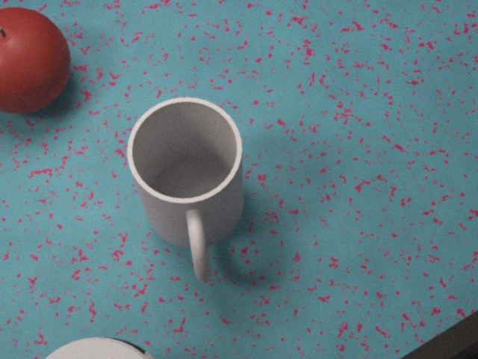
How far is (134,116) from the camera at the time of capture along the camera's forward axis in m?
0.67

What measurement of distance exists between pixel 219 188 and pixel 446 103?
21.6 cm

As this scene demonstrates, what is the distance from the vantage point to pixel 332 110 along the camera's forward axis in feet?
2.19

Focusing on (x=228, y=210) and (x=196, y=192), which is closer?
(x=228, y=210)

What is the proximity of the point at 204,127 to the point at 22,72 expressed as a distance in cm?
13.2

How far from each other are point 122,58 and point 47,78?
79mm

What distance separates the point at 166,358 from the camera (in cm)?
60.2

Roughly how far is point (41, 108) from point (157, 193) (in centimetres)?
15.2

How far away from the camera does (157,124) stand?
58.3cm

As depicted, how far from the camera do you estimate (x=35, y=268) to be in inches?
24.64

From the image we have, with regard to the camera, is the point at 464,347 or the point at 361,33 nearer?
the point at 464,347

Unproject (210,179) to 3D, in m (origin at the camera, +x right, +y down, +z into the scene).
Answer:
(-0.020, 0.000, 0.644)

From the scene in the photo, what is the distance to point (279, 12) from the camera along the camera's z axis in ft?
2.29

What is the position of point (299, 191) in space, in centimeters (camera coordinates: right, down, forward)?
(4.4, 0.8, 64.4)

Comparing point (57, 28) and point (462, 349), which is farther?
point (57, 28)

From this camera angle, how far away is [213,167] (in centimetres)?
64.7

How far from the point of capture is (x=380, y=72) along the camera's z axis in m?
0.68
